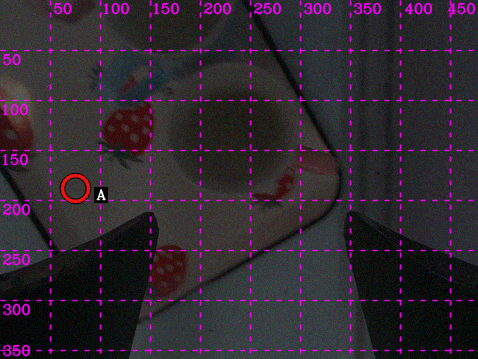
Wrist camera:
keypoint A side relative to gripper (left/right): left
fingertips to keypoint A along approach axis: 102 millimeters
